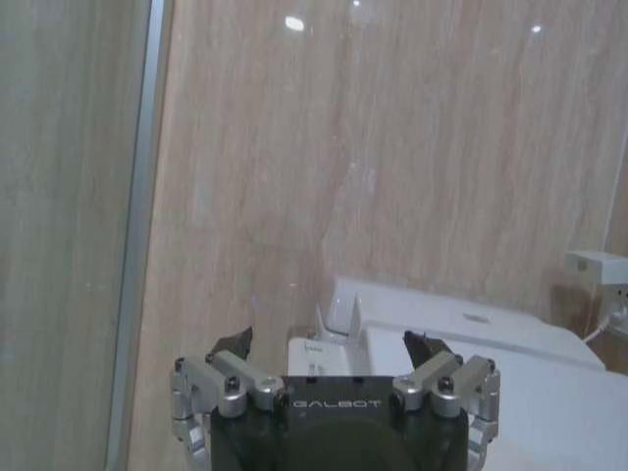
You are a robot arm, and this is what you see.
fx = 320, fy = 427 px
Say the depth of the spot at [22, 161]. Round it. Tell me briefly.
Depth: 0.60 m.

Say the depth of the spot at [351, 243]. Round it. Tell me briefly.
Depth: 0.69 m.

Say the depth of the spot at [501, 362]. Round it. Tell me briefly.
Depth: 0.39 m.

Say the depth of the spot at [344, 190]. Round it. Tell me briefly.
Depth: 0.68 m.

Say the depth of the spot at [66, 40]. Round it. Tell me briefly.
Depth: 0.60 m.

